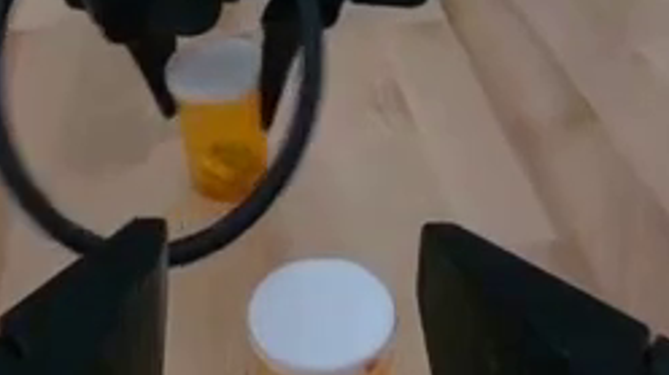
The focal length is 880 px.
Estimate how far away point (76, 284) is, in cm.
8.5
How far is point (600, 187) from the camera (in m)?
0.40
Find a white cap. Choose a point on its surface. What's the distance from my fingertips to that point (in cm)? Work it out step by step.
Where the fingertips would meet: pixel (310, 273), depth ≈ 11.0 cm
White cap: pixel (322, 314), depth ≈ 27.1 cm
Forward = object depth - fingertip depth = 27.1 - 11.0 = 16.1 cm
Right of the fingertips ≈ 1.9 cm
Down from the fingertips ≈ 4.1 cm
Straight-line distance = √(forward² + right² + down²) = √(16.1² + 1.9² + 4.1²) = 16.7 cm
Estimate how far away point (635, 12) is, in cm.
52.2
